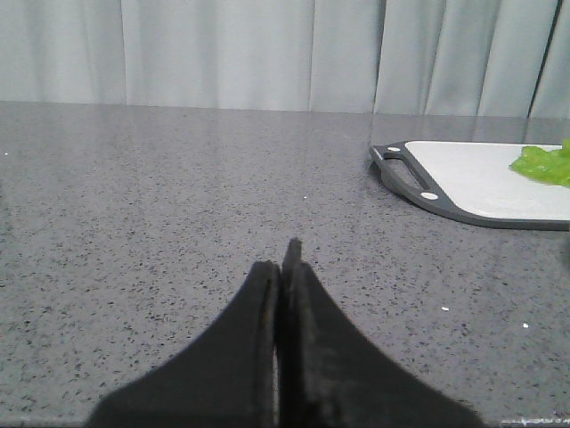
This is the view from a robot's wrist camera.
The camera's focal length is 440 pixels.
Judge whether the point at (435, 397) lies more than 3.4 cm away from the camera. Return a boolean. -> true
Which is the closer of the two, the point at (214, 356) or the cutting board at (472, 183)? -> The point at (214, 356) is in front.
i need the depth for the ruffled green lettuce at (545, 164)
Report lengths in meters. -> Looks like 0.485 m.
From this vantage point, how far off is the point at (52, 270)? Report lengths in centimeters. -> Around 28.5 cm.
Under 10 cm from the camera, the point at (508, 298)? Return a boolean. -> false
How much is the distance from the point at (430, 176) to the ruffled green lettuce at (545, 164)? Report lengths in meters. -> Close to 0.136 m.
